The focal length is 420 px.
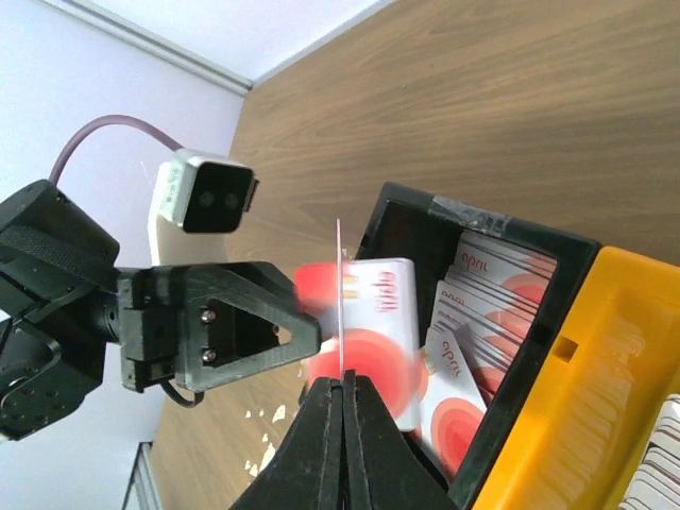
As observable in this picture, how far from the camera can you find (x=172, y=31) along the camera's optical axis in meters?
0.675

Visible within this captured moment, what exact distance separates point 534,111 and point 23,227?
0.304 metres

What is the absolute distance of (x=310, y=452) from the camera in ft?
0.202

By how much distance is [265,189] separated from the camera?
0.586 metres

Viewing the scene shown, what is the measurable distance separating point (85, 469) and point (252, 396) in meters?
0.523

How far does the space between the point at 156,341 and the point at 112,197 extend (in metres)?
0.608

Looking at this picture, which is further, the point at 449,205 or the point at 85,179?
the point at 85,179

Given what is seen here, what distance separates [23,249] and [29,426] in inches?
5.37

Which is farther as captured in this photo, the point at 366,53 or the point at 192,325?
the point at 366,53

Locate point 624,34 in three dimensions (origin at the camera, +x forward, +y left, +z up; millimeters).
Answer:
(219, -150, 118)

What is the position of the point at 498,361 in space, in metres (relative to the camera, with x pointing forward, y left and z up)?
(0.212, -0.080, -0.054)

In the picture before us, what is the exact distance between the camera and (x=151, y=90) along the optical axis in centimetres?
73.3

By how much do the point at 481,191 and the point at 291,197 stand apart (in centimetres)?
28.2

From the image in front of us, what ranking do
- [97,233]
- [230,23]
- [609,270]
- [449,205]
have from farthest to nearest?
[230,23] → [97,233] → [449,205] → [609,270]

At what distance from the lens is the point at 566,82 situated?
0.786ft

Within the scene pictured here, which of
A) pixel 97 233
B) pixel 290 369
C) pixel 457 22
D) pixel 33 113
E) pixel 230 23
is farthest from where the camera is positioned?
pixel 33 113

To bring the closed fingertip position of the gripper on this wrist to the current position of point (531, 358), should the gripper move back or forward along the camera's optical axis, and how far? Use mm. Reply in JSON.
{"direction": "forward", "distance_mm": 43}

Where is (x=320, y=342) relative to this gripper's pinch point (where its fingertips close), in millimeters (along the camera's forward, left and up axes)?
(102, 11, -8)

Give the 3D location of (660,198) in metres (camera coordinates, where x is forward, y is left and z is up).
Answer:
(0.188, -0.146, 0.027)

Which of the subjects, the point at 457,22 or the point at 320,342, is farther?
the point at 457,22

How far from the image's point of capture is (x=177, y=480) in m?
0.607

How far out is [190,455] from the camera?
0.586 m

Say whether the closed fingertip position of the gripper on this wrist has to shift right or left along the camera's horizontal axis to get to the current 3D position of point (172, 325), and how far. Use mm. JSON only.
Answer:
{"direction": "left", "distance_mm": 92}

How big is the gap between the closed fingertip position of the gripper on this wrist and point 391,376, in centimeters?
7.6

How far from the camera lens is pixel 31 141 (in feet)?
2.143

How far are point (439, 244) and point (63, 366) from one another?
251mm

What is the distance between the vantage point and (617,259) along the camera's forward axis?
12.4cm
